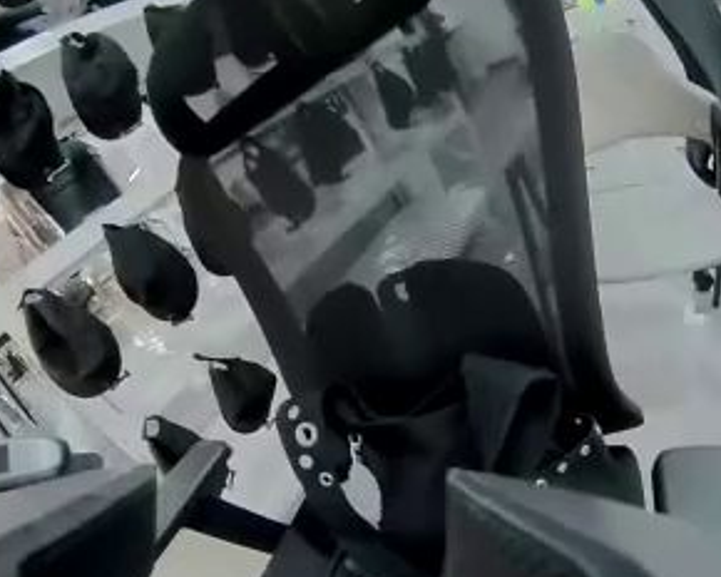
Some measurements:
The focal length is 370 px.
Question: What's the depth to the spot at pixel (351, 262), in cm? Number only.
Answer: 45.8

Question: From where this photo was taken, how far away is the spot at pixel (307, 535), in cm? Number only.
Answer: 51.8

Question: How far is the bag at pixel (448, 361) from me, looking through this camera, in cm? Number only.
Answer: 43.7

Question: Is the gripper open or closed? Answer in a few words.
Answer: It is open

Question: How much distance separates the camera from the spot at pixel (287, 404), in cm? Number only.
Answer: 46.3

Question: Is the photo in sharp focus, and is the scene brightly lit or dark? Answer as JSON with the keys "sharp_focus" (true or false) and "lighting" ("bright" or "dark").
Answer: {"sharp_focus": false, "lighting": "bright"}

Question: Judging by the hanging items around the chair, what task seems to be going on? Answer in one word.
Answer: Organizing

